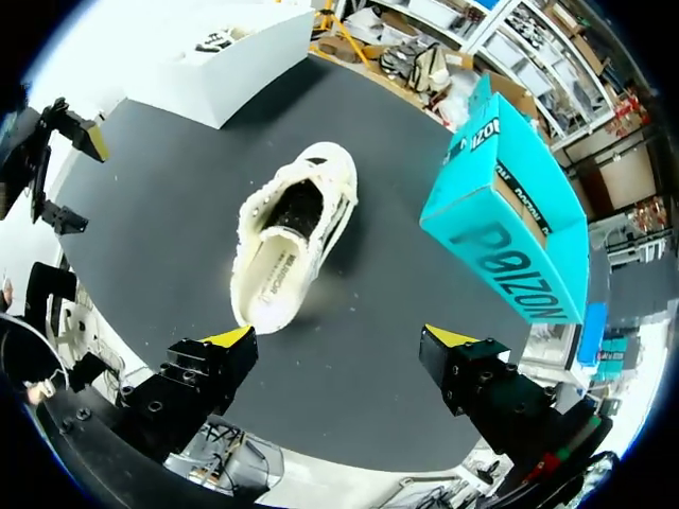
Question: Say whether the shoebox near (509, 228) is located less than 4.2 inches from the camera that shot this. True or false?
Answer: False.

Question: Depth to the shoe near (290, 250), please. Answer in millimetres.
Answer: 263 millimetres.

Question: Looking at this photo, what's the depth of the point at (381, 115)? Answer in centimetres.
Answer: 36.9 centimetres.

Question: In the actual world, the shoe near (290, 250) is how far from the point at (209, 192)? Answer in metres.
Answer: 0.155 metres.

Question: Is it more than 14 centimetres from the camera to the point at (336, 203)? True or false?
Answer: True.

